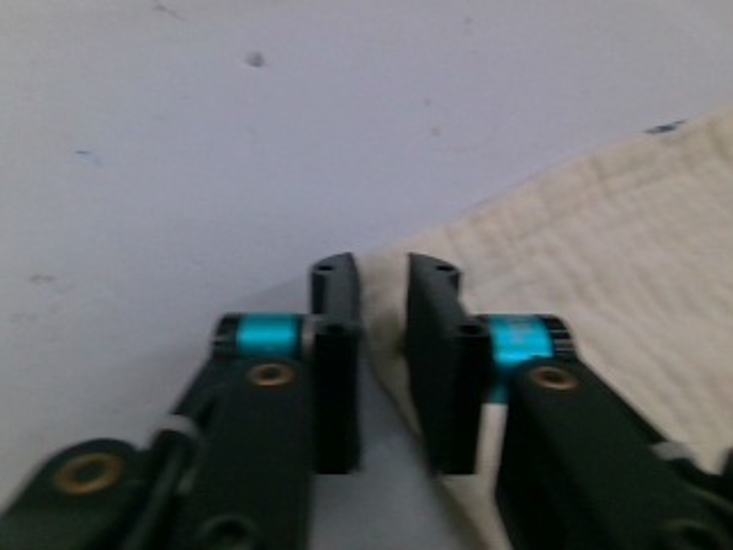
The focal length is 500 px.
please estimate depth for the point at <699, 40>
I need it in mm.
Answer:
220 mm
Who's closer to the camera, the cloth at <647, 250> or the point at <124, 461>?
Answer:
the point at <124, 461>
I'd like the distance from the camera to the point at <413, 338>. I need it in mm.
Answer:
92 mm
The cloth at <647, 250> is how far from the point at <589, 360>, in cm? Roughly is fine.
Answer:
5 cm
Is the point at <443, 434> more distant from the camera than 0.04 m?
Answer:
yes
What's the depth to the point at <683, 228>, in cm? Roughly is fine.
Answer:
16 cm
